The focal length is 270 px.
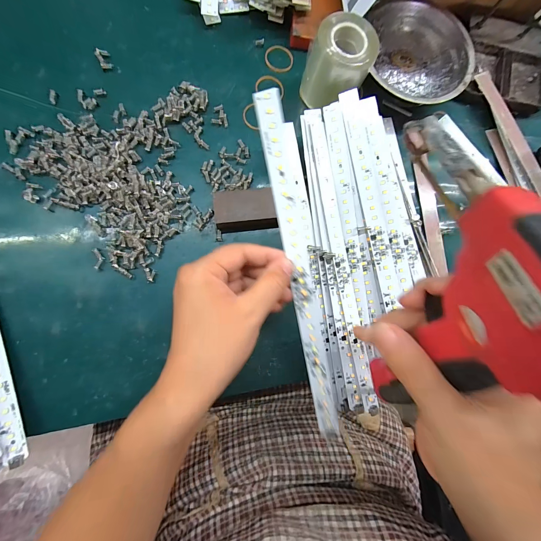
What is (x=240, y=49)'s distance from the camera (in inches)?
11.86

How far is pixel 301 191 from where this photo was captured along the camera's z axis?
0.872 feet

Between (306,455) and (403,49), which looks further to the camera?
(403,49)

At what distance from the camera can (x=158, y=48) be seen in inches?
11.26

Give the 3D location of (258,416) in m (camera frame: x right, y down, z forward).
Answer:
(-0.014, 0.179, 0.327)

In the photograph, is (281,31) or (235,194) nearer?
(235,194)

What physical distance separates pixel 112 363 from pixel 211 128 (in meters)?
0.253

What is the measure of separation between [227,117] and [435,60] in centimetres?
26.3

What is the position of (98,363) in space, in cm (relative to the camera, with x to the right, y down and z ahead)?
(-15.6, 8.5, 24.3)

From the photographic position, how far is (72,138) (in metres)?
0.257

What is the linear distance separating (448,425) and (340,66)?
293mm

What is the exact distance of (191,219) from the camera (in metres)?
0.270

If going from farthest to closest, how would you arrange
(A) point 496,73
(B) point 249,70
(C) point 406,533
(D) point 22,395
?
(A) point 496,73 → (B) point 249,70 → (D) point 22,395 → (C) point 406,533

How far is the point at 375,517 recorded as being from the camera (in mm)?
209

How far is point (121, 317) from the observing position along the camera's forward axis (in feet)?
0.823

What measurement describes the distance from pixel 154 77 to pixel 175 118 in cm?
5.4

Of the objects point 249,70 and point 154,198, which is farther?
point 249,70

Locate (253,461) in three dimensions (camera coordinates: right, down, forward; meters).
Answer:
(-0.016, 0.190, 0.266)

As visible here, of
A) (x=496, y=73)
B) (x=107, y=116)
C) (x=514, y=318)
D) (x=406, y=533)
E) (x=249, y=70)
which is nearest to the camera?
(x=514, y=318)

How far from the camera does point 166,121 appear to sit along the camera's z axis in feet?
0.901

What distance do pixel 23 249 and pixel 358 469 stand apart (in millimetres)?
388

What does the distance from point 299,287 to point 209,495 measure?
22.5 centimetres

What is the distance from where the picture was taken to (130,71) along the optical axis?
280 millimetres
